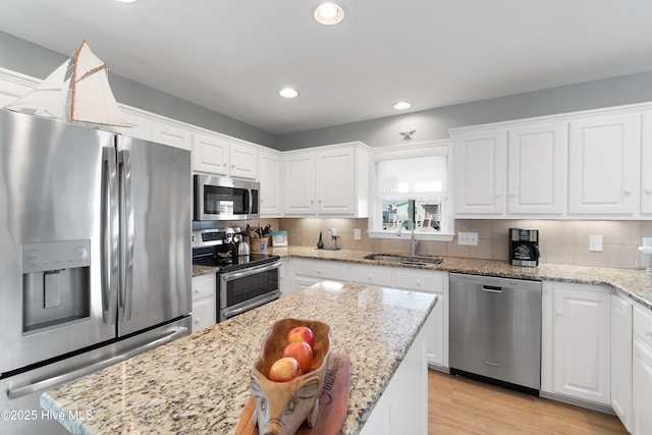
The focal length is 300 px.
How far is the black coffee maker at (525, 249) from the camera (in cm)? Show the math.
Edge pixels: (523, 228), (523, 266)
Actual size ≈ 32.9 cm
Size in pixels = 266 - 228 = 38 px
Distance = focal length * actual size / size in pixels = 300 * 32.9 / 38 = 259.7 cm
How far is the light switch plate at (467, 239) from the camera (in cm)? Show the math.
Edge pixels: (457, 238), (478, 239)
Actual size ≈ 21.4 cm
Size in pixels = sqrt((478 - 457)^2 + (239 - 238)^2) = 21 px
Distance = focal length * actual size / size in pixels = 300 * 21.4 / 21 = 305.7 cm
